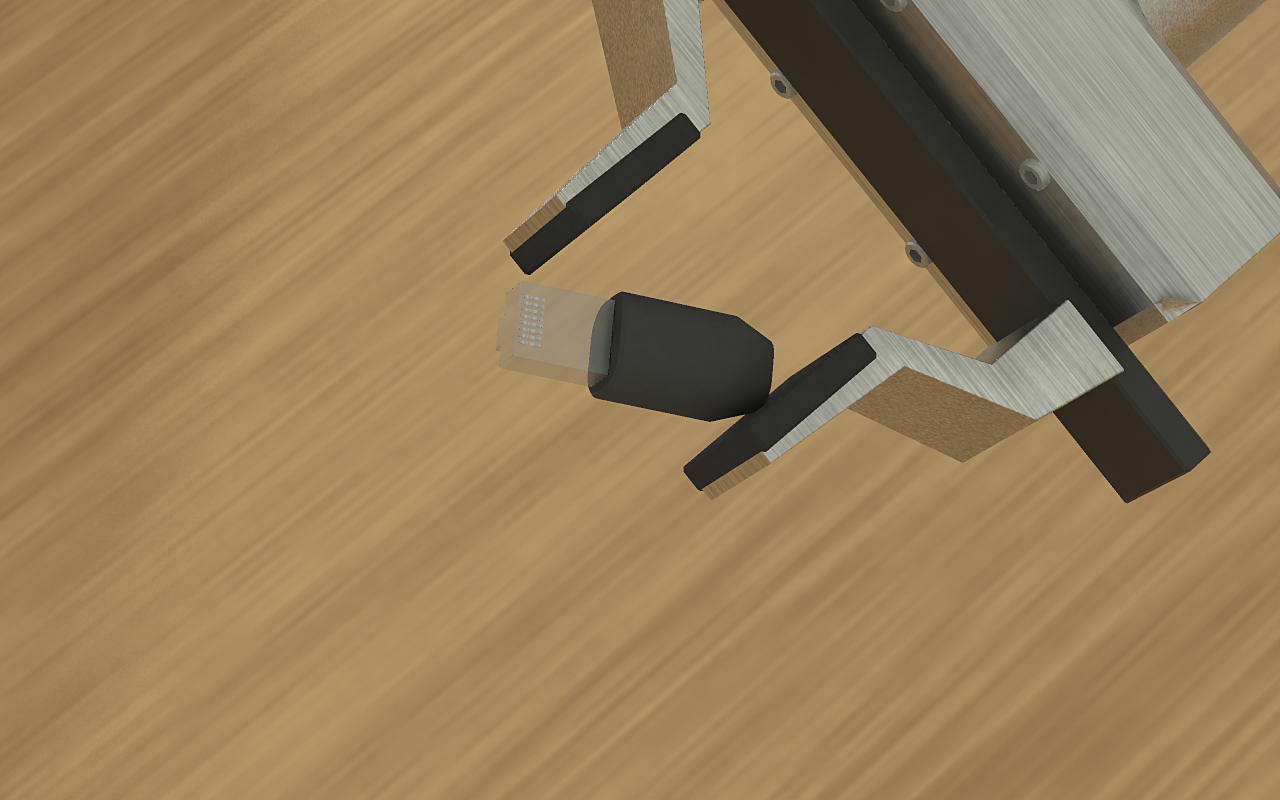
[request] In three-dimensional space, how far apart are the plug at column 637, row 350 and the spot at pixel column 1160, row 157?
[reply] Measured point to point, the plug at column 637, row 350 and the spot at pixel column 1160, row 157 are 8.5cm apart.
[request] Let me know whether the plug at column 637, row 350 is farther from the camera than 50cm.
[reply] yes
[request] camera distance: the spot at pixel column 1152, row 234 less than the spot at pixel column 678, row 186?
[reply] yes
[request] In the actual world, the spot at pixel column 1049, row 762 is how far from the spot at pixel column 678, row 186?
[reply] In the real scene, the spot at pixel column 1049, row 762 and the spot at pixel column 678, row 186 are separated by 14.9cm, point to point.
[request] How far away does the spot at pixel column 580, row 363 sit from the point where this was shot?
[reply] The estimated depth of the spot at pixel column 580, row 363 from the camera is 63.8cm.
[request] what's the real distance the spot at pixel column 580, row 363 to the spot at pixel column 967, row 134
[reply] Measured in 3D, the distance from the spot at pixel column 580, row 363 to the spot at pixel column 967, row 134 is 7.2cm.
